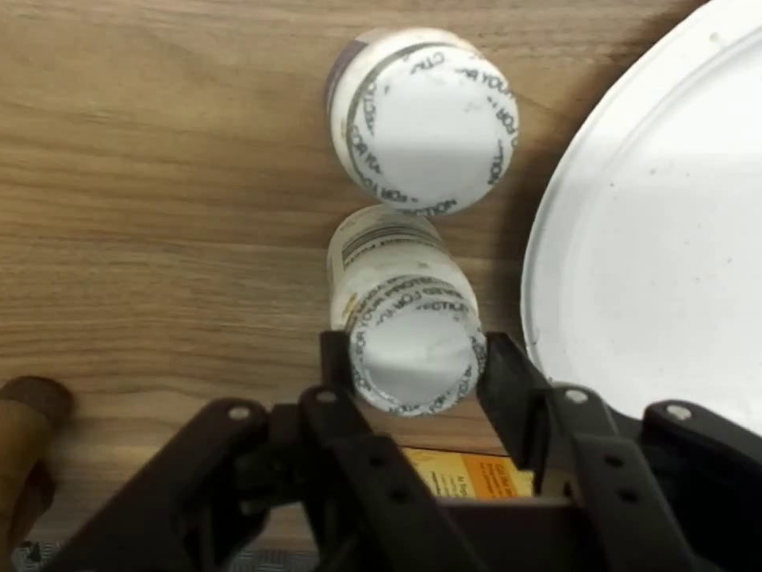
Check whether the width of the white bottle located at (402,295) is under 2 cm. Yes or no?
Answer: No
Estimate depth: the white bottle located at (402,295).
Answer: The depth is 0.159 m.
